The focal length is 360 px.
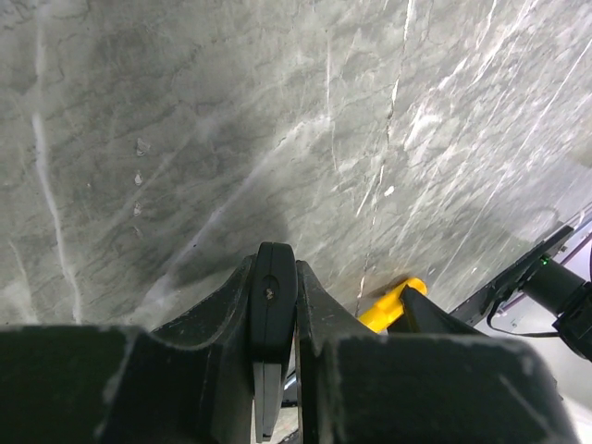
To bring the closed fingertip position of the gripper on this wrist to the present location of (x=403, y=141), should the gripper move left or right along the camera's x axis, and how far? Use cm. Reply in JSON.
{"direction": "right", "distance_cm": 5.7}

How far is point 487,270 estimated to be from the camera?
41.8 centimetres

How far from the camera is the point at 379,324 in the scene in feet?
0.793

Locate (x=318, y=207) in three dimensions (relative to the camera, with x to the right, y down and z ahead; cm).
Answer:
(1.1, -0.7, 16.1)

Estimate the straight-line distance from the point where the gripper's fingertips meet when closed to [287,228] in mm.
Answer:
18

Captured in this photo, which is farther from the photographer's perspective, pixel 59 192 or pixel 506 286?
pixel 506 286

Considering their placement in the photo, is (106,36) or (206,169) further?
(206,169)

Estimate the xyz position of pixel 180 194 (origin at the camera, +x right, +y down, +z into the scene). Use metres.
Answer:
(-0.036, -0.009, 0.115)

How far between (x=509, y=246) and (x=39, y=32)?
453mm

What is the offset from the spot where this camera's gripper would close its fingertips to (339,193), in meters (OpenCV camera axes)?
(0.026, -0.032, 0.015)

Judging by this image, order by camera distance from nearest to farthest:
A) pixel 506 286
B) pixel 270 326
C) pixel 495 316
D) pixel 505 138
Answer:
pixel 270 326 → pixel 505 138 → pixel 506 286 → pixel 495 316

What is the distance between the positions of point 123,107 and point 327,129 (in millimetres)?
73

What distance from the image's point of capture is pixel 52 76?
0.079m

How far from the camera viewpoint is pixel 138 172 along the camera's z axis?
103 millimetres

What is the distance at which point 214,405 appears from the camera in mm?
61

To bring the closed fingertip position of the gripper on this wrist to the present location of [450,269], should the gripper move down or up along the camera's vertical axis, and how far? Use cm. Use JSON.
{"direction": "down", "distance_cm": 2.4}

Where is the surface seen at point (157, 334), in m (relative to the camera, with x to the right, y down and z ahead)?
(-0.028, 0.023, 0.075)

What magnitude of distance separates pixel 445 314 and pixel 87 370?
255mm

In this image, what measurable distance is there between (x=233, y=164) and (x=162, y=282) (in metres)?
0.052

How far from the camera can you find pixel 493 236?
35.0cm

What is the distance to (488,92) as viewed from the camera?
0.622 ft

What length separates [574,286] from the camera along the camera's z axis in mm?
476

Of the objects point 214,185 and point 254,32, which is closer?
point 254,32

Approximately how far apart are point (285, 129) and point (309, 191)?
34 mm

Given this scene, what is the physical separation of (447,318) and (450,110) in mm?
141

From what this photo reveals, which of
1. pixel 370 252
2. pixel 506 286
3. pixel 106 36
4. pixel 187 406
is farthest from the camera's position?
pixel 506 286

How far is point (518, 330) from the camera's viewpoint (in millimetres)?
690
